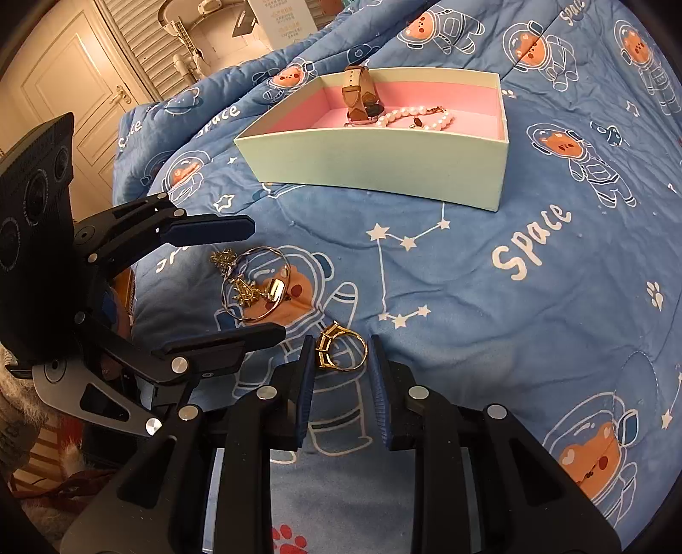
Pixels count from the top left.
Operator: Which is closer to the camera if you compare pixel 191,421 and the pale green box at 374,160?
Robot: pixel 191,421
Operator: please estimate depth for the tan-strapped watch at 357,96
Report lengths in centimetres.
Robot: about 20.0 cm
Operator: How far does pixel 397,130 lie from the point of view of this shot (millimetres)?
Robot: about 123 mm
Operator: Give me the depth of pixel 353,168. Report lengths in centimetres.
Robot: about 16.1 cm
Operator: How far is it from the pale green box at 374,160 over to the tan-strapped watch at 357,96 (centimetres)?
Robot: about 10.9 cm
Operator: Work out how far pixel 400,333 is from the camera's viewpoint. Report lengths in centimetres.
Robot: about 11.8 cm
